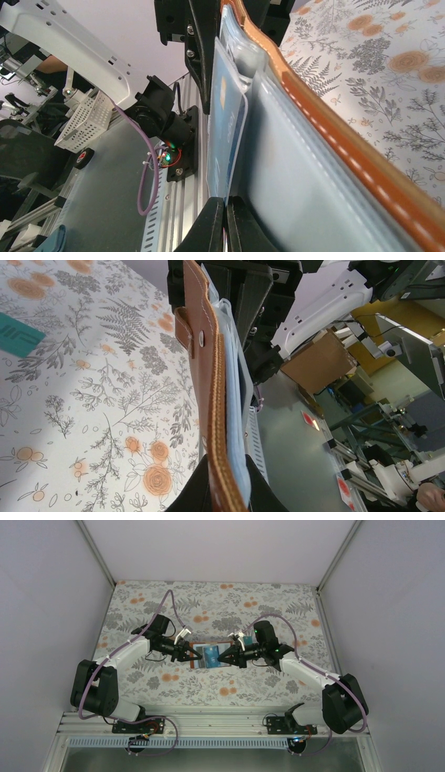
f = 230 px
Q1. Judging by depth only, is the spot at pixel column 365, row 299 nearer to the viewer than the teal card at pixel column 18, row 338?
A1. no

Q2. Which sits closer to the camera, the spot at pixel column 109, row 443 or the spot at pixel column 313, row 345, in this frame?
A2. the spot at pixel column 109, row 443

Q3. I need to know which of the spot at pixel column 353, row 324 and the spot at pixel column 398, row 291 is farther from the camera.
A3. the spot at pixel column 353, row 324

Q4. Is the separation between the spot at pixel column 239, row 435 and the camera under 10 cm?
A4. yes

